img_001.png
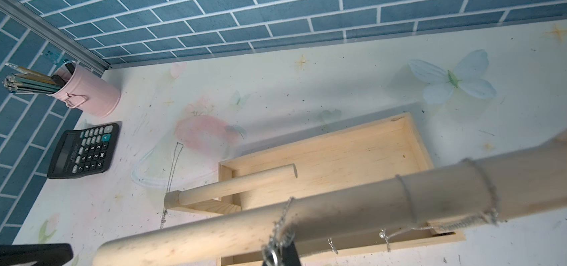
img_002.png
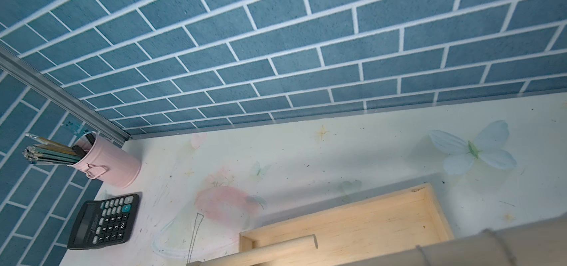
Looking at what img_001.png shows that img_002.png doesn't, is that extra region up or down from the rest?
down

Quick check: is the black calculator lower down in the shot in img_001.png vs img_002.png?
no

